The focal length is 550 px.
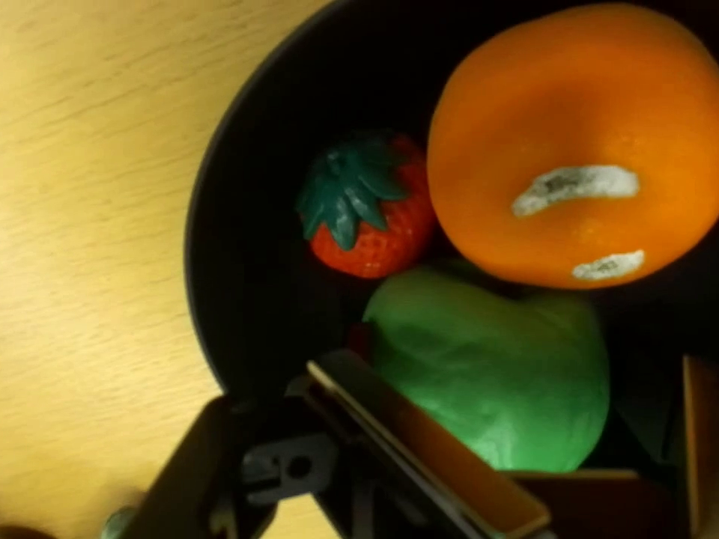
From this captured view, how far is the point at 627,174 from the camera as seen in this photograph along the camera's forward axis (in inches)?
4.58

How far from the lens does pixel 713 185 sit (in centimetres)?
11.8

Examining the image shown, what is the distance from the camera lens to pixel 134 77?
0.19m

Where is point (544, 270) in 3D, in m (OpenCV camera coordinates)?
(0.046, 0.000, 0.135)

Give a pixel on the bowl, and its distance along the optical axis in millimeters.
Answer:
(244, 263), 177 millimeters

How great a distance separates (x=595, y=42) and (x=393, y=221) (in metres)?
0.07

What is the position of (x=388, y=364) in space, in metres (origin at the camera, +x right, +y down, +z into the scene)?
(0.008, 0.026, 0.147)

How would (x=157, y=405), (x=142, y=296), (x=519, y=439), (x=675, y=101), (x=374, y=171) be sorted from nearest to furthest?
1. (x=675, y=101)
2. (x=519, y=439)
3. (x=374, y=171)
4. (x=142, y=296)
5. (x=157, y=405)

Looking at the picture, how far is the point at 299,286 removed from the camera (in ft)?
0.65

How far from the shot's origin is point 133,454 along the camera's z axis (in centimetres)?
29.2

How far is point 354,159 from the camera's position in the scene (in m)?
0.17

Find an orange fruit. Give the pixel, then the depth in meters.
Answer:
(581, 120), 0.116 meters

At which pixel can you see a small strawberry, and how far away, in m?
[379,225], 0.167 m

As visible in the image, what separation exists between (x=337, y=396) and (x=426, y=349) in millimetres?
37

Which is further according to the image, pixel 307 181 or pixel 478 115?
pixel 307 181

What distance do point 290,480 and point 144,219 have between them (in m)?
0.14

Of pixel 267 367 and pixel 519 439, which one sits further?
pixel 267 367

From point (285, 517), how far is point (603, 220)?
25.4 cm

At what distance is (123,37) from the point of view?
7.24 inches

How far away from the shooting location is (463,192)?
5.35 inches
